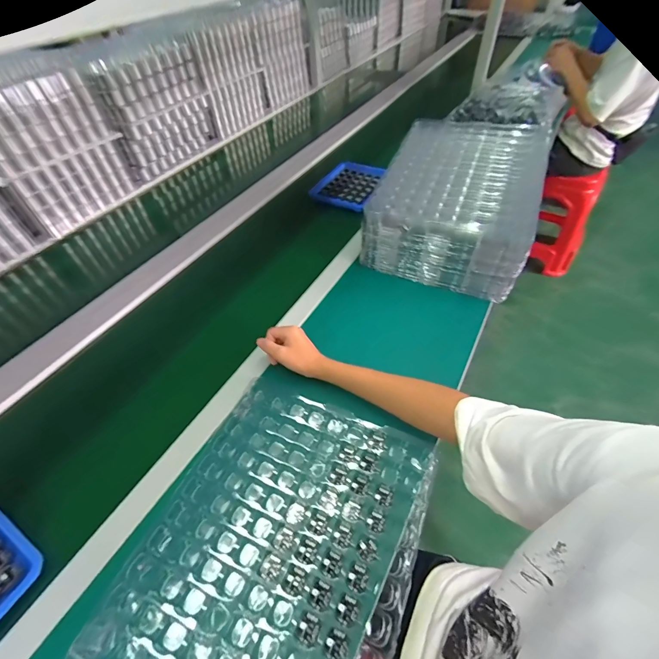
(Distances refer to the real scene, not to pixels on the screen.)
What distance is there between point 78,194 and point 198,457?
0.82 metres

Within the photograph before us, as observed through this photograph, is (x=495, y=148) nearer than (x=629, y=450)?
No

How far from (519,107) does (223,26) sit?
3.087 ft

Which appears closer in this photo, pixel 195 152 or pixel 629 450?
pixel 629 450

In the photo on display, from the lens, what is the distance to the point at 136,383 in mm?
705

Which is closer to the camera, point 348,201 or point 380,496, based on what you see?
point 380,496

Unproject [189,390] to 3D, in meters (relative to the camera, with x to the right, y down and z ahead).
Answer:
(-0.309, 0.134, 0.749)

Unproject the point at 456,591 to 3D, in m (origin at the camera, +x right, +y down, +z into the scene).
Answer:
(0.177, 0.366, 0.474)

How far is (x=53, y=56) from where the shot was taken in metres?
0.74

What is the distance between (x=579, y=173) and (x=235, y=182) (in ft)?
5.18

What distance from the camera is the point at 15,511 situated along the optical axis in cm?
58.1

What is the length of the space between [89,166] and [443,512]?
4.676 feet

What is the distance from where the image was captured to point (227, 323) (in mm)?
766

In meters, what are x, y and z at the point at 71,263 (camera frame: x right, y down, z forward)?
(-0.708, -0.182, 0.931)

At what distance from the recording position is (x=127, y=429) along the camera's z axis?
0.70 metres

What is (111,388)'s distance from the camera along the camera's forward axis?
2.238 ft

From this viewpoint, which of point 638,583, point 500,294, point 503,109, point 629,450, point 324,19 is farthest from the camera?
point 324,19

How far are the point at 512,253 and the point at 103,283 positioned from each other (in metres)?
1.10

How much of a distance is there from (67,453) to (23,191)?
61.5cm

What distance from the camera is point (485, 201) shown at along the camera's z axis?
2.060 ft

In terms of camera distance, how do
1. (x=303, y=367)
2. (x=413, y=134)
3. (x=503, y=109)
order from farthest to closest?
(x=503, y=109)
(x=413, y=134)
(x=303, y=367)

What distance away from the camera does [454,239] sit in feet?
1.99

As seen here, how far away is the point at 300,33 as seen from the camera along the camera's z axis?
52.64 inches
